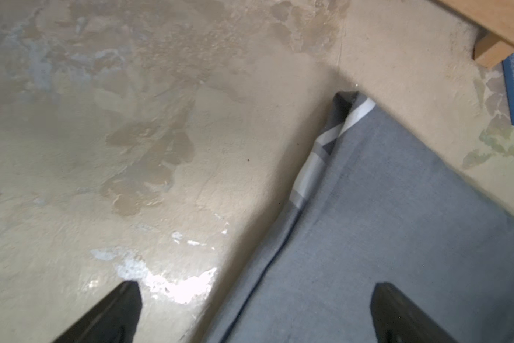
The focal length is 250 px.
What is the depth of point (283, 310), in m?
0.17
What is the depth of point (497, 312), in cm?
22.3
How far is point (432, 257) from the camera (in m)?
0.20
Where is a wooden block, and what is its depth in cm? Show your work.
Location: (492, 48)
Opposite edges: (482, 37), (501, 61)
Size in the image = √((501 − 482)² + (61 − 37)²) = 31 px
True size ≈ 2.3 cm
Depth = focal length × true size ÷ size in the image = 250 × 2.3 ÷ 31 = 18.5 cm
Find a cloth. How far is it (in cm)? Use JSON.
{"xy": [381, 218], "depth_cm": 18.4}
